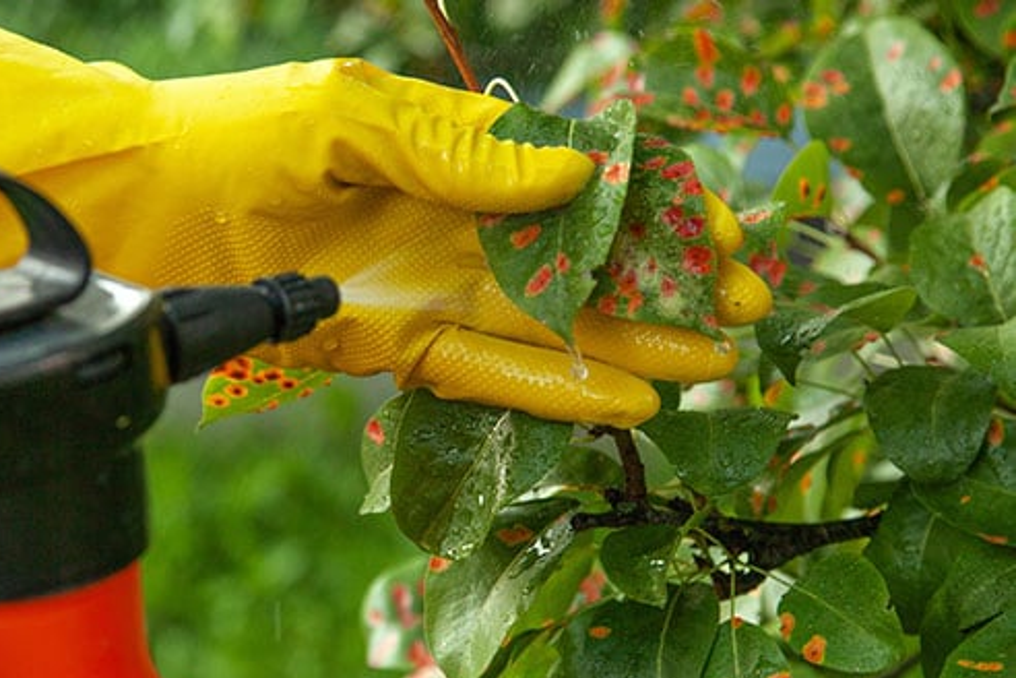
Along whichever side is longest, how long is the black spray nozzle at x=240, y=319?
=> Roughly 5.3 cm.
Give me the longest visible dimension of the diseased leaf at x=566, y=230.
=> Roughly 7.7 cm.
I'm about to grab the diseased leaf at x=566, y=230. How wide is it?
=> Roughly 4.5 cm.
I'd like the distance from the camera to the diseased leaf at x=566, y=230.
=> Roughly 91.6 cm.
